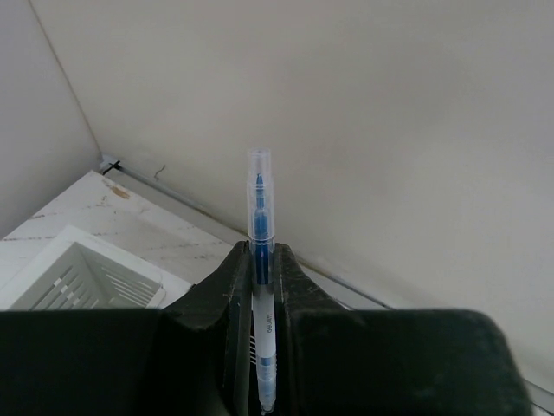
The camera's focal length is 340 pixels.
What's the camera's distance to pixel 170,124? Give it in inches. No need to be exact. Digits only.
14
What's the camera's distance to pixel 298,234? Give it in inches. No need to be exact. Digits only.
15
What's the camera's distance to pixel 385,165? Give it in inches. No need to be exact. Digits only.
10
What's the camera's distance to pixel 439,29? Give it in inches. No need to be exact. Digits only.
7
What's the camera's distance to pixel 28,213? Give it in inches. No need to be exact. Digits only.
17
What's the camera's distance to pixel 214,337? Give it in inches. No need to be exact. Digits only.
2
